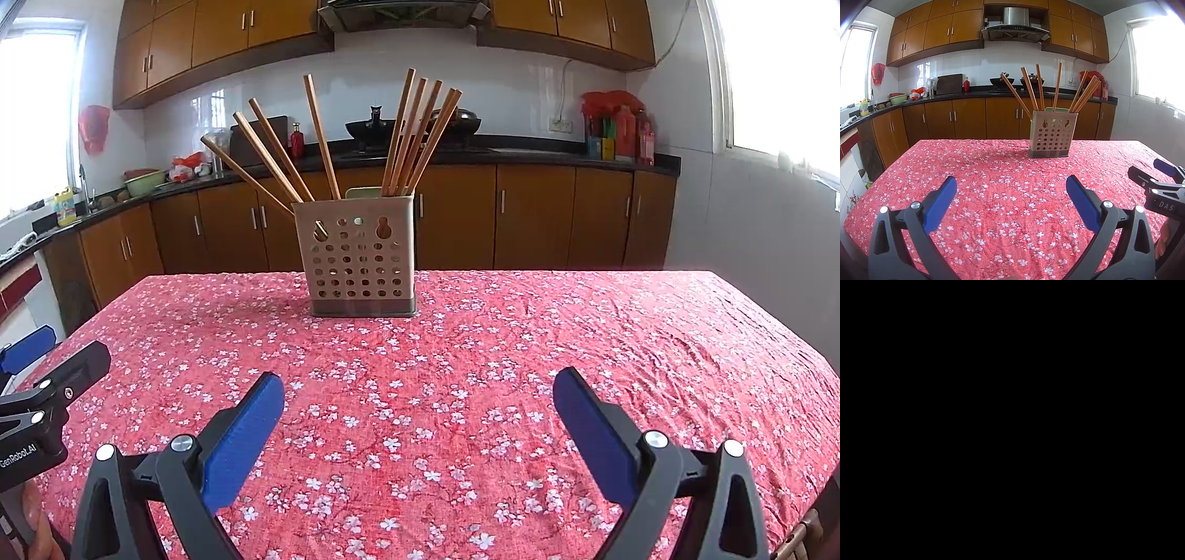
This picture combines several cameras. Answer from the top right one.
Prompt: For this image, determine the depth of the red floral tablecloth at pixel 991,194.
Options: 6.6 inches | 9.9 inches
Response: 9.9 inches

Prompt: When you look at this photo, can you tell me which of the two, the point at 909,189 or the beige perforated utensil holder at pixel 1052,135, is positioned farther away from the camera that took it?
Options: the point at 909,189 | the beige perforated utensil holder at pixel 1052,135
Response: the beige perforated utensil holder at pixel 1052,135

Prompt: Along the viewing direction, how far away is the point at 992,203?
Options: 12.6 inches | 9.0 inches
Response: 9.0 inches

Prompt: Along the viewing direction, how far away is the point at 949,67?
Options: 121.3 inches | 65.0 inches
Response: 65.0 inches

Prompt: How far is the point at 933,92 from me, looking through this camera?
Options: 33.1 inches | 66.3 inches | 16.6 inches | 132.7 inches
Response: 66.3 inches

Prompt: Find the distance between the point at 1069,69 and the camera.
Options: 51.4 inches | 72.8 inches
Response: 72.8 inches

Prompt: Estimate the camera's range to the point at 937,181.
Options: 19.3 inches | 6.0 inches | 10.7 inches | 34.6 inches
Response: 10.7 inches

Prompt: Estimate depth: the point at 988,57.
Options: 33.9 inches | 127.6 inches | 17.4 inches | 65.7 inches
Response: 65.7 inches

